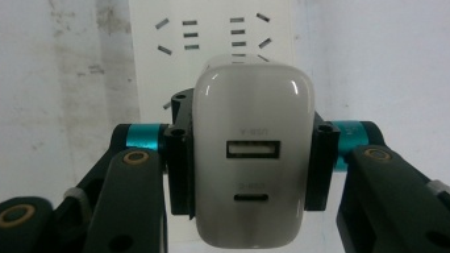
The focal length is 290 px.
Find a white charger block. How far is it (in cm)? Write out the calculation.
Position in the image: (253, 107)
Endpoints: (194, 149), (307, 155)
Apparent span = √((307 − 194)² + (155 − 149)²) = 113 px
Physical span ≈ 3.3 cm
Distance from the camera = focal length × physical span / apparent span = 290 × 3.3 / 113 = 8.5 cm
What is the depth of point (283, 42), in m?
0.15
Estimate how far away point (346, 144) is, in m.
0.09
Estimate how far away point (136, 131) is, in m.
0.09
